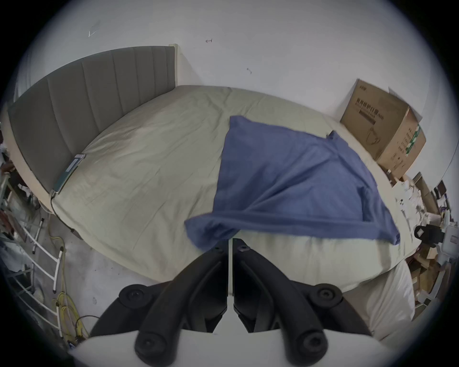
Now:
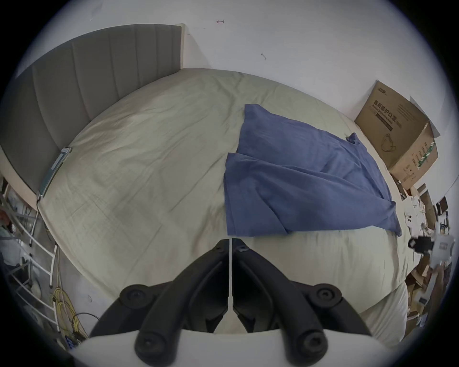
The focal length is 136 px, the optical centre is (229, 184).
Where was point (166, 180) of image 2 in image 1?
[170, 172]
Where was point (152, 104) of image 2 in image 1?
[154, 119]
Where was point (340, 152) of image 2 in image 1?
[316, 147]
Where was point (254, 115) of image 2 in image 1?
[237, 124]
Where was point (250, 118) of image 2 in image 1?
[233, 127]
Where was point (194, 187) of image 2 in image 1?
[191, 176]
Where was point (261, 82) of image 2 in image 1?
[248, 94]
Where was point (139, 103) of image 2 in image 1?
[143, 118]
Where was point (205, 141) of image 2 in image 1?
[198, 145]
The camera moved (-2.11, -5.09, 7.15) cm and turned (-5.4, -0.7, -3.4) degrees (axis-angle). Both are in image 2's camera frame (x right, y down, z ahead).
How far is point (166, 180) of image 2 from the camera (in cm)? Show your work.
In image 1: (170, 172)
Lens distortion: too large to triangulate
Estimated depth ≈ 19.4 cm
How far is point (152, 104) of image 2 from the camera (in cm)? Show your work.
In image 1: (154, 119)
Lens distortion: too large to triangulate
Estimated depth ≈ 33.1 cm
